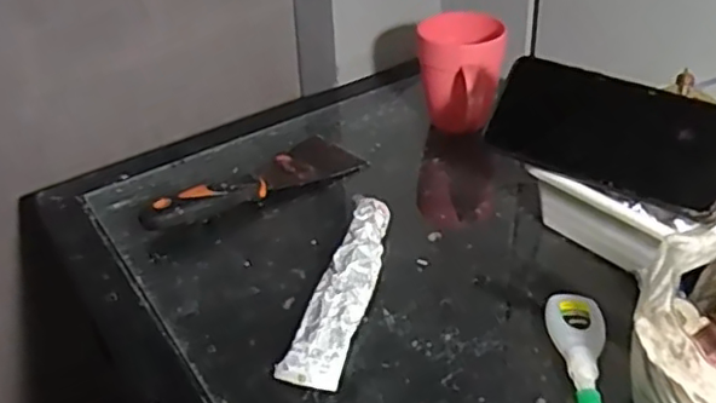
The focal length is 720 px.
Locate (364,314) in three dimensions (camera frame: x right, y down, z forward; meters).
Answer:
(0.004, 0.077, 0.505)

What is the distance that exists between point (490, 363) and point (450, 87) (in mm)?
270

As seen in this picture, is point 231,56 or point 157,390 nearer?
point 231,56

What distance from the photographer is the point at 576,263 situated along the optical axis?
555mm

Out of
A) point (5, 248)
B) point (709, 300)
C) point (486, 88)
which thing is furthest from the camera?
point (5, 248)

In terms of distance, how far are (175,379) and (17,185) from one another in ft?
1.05

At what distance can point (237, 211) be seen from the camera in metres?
0.60

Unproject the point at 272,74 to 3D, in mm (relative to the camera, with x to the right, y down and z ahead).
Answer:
(-97, -144, 805)

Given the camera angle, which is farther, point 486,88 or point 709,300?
point 486,88

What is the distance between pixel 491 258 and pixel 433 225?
0.06 metres

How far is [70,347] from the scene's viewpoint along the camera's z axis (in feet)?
2.69

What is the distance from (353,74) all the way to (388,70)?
41mm

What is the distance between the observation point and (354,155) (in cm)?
67.5

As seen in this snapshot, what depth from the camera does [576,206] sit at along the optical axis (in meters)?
0.54

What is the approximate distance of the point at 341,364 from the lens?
0.46 m

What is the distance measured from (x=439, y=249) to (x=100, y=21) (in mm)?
387

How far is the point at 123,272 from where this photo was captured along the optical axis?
1.818 ft

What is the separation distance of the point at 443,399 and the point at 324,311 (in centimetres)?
9.3

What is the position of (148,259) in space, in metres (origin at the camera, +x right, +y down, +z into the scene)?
(-0.169, 0.047, 0.572)

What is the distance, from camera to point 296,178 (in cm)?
63.6

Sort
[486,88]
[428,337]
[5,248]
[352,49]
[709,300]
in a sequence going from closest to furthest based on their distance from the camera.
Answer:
[709,300], [428,337], [486,88], [5,248], [352,49]

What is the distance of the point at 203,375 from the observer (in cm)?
47.7

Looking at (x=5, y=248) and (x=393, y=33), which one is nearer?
(x=5, y=248)
